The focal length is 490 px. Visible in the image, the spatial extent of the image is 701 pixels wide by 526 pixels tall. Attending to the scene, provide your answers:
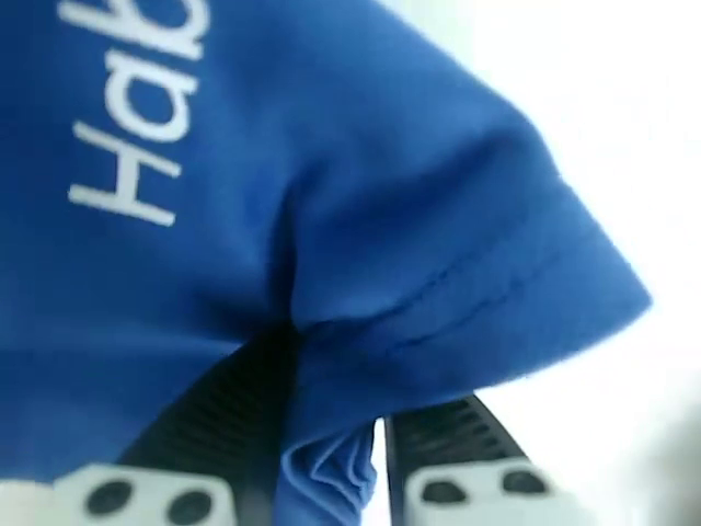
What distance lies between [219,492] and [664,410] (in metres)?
0.12

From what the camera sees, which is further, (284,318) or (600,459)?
(600,459)

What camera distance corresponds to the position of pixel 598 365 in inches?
4.97

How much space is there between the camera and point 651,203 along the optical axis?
0.335 feet

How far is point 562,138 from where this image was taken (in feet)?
0.31

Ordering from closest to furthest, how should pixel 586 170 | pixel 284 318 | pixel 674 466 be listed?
pixel 586 170 → pixel 284 318 → pixel 674 466

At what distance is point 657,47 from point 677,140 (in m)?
0.02

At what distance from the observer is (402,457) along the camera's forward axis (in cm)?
8.5

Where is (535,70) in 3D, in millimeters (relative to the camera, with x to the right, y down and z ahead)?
(31, -35, 90)

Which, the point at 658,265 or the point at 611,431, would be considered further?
the point at 611,431

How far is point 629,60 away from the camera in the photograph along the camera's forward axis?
88mm

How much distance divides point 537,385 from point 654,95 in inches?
2.94

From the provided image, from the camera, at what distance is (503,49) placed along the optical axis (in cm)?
8.8

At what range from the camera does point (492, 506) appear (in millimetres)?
71

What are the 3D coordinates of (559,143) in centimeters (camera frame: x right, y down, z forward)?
(3.8, -2.3, 9.6)

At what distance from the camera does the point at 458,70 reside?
88 mm

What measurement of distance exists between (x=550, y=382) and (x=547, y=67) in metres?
0.08
